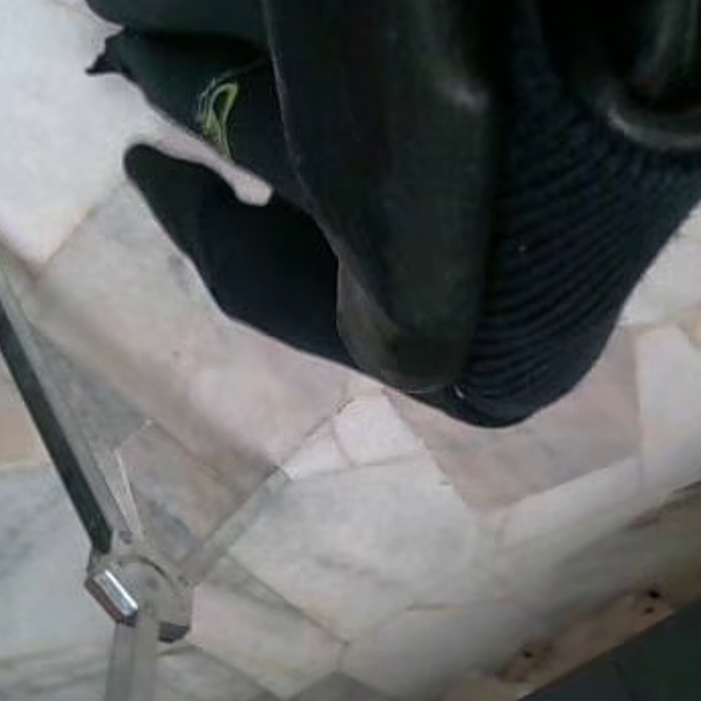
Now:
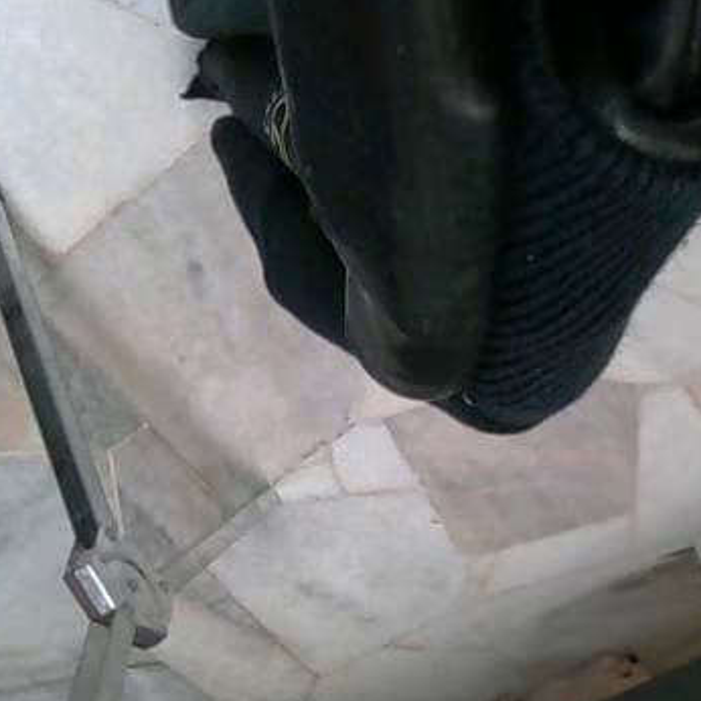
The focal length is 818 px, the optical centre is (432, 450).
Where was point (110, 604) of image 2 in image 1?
[132, 605]
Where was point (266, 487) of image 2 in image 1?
[274, 468]
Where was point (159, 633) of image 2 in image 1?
[182, 626]
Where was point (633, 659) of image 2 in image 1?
[654, 595]
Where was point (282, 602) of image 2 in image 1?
[304, 577]
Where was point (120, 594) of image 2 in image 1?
[141, 594]
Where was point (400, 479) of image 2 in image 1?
[405, 445]
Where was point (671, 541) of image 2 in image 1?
[680, 477]
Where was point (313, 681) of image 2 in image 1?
[342, 648]
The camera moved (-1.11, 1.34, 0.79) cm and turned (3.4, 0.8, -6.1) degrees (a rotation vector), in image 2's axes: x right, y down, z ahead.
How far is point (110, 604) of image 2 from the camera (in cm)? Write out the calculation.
In image 1: (132, 605)
Lens distortion: small
With the camera's turn undone = (132, 605) rotated by (-3.4, -0.8, 6.1) degrees = (98, 623)
Disparity in y = 623 - 604 = 19 px
Pixels from centre = 623 - 450 = 173 px
Depth = (focal length × move down - pixels from centre × move ahead) / disparity = (818 × 1.34 - 173 × 0.79) / 19 = (1096.12 - 136.67) / 19 = 959.45 / 19 = 50.5 cm
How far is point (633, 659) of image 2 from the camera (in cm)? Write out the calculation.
In image 1: (654, 595)
Lens distortion: small
With the camera's turn undone = (654, 595) rotated by (-3.4, -0.8, 6.1) degrees = (625, 667)
Disparity in x = 625 - 633 = -8 px, too small to triangulate
Depth by eye ≈ 123.1 cm
